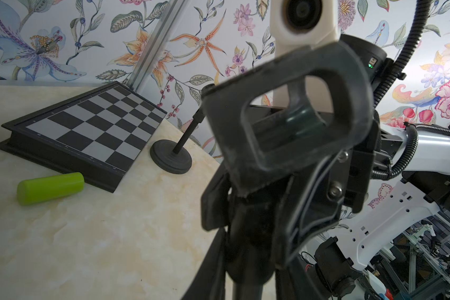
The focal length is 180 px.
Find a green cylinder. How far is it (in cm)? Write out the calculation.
Position in the image: (44, 188)
Endpoints: (48, 177), (52, 198)
Apparent span = √((52 − 48)² + (198 − 177)²) = 21 px
Physical span ≈ 2.8 cm
Distance = focal length × physical span ÷ apparent span = 180 × 2.8 ÷ 21 = 24.0 cm
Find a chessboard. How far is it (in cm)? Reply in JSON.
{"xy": [88, 135], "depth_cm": 32.5}
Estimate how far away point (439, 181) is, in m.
0.321
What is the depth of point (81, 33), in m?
0.432
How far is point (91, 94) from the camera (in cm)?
41.5
